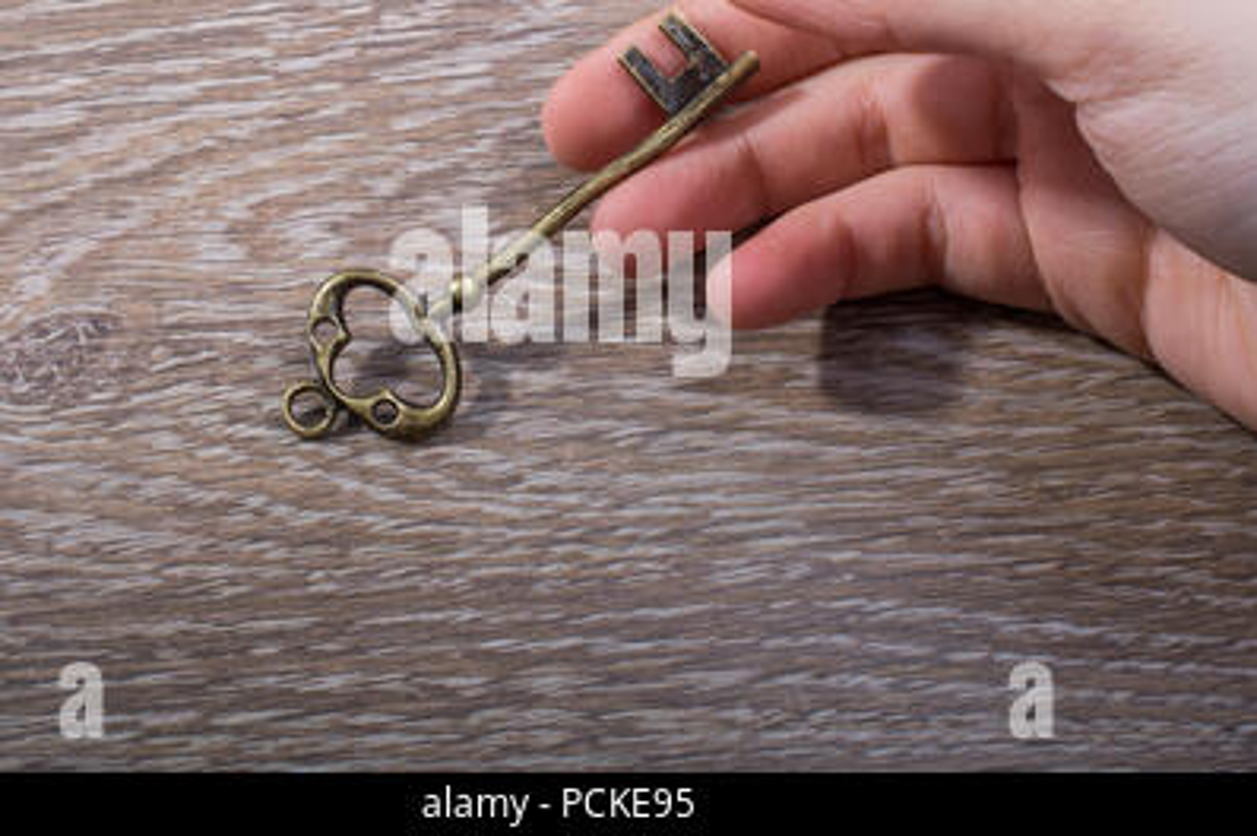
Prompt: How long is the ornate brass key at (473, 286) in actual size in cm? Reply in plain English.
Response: It's 7.4 centimeters long.

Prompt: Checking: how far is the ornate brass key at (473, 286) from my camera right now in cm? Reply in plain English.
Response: Looks like 25.0 centimeters.

